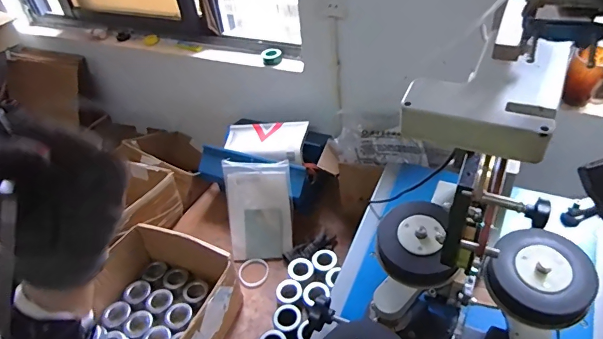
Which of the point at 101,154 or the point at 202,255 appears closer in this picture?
the point at 101,154

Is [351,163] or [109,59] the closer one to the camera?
[351,163]

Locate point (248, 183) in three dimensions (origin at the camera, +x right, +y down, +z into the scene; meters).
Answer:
(-0.148, 0.040, 1.146)

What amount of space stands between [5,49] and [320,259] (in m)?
1.42

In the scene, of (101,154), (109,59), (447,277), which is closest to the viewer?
(101,154)

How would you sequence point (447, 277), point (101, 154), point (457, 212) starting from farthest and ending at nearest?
point (447, 277) → point (457, 212) → point (101, 154)

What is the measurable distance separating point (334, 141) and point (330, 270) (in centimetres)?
36.1

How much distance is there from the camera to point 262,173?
1138mm

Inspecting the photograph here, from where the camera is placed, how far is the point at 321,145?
1232 millimetres

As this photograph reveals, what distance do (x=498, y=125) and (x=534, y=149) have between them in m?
0.03

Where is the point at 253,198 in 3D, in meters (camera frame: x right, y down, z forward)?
(-0.135, 0.081, 1.158)

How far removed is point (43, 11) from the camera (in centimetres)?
167.9

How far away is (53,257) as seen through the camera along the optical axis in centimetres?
31.6

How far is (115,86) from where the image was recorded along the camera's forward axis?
1.64m

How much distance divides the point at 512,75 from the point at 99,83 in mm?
1657

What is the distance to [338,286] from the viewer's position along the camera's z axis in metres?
0.87

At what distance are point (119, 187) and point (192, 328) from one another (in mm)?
640

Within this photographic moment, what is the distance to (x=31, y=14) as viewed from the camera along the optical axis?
163.4 cm

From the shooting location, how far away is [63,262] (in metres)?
0.32

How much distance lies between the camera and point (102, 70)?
161.0 centimetres

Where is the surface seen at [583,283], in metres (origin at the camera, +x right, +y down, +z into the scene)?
(0.380, 0.154, 0.553)

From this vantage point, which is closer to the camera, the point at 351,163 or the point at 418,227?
the point at 418,227

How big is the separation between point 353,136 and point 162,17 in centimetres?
81.0
